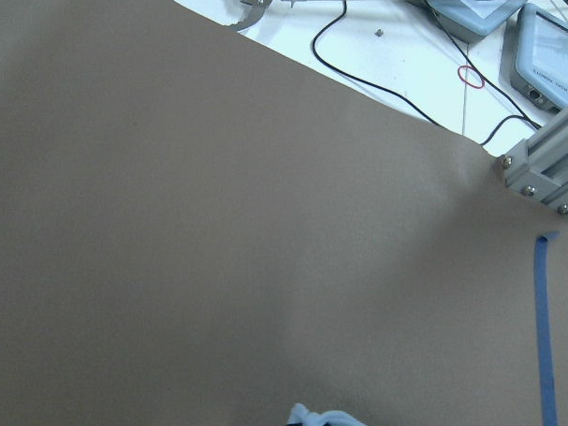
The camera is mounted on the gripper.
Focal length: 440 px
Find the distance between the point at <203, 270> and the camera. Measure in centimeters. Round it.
About 22cm.
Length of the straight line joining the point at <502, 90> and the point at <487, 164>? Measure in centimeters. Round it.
About 34cm.
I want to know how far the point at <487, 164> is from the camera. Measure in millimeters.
About 334mm.
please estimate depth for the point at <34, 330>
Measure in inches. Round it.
About 7in.
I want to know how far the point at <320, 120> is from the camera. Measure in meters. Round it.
About 0.30m.
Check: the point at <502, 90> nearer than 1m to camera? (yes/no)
Yes.
